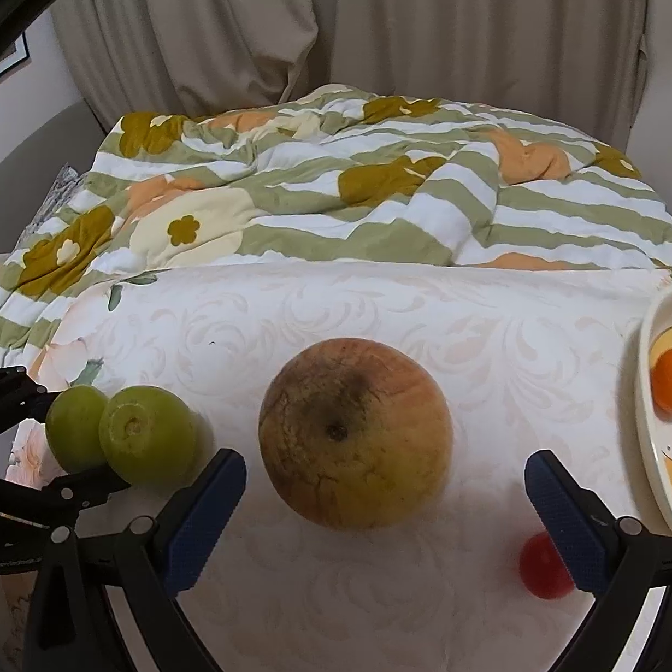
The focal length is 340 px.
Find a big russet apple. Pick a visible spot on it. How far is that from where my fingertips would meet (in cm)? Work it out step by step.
Where the fingertips would meet: at (385, 452), depth ≈ 12.9 cm
Big russet apple: at (355, 440), depth ≈ 10.0 cm
Forward = object depth − fingertip depth = 10.0 − 12.9 = -2.9 cm
Right of the fingertips ≈ -0.9 cm
Down from the fingertips ≈ -1.2 cm
Total distance = √(forward² + right² + down²) = √((-2.9)² + (-0.9)² + (-1.2)²) = 3.3 cm
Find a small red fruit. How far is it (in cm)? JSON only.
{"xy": [543, 567], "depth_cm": 10.4}
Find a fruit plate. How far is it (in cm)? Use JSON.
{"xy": [650, 451], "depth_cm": 11.4}
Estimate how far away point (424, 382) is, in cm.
11.1
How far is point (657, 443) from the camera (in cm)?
11.1
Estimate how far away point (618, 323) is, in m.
0.185
